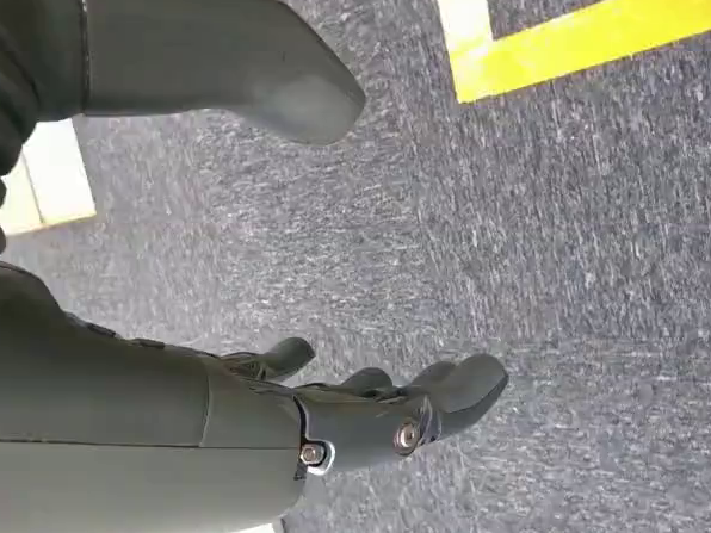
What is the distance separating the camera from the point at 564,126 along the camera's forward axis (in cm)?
56.4

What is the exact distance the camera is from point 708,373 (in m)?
0.54

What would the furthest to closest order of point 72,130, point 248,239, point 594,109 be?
point 72,130, point 248,239, point 594,109

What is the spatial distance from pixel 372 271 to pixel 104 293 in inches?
38.12

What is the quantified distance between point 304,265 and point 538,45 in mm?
500

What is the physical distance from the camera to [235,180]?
953 millimetres

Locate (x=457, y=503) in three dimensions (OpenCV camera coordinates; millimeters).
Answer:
(160, 372, 803)

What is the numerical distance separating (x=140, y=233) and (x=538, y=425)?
97.3 centimetres

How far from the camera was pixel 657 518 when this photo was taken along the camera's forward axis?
61.0 centimetres

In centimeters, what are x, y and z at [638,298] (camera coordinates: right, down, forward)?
(31.2, 3.5, 56.0)

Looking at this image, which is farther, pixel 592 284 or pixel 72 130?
pixel 72 130

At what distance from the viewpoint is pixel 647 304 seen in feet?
1.83

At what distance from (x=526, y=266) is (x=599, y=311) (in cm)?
9.8

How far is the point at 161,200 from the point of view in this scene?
1131mm

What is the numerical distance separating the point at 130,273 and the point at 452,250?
925mm

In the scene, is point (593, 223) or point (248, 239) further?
point (248, 239)

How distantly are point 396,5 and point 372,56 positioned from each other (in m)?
0.07

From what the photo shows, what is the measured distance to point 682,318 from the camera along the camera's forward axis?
53.8cm

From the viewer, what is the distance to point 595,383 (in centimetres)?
61.6

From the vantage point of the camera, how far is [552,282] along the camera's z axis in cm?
61.8

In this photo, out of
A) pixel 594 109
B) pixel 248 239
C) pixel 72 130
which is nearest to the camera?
pixel 594 109

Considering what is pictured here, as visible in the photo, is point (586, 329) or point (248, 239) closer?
point (586, 329)

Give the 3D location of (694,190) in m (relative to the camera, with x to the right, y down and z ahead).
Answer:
(0.336, -0.076, 0.501)
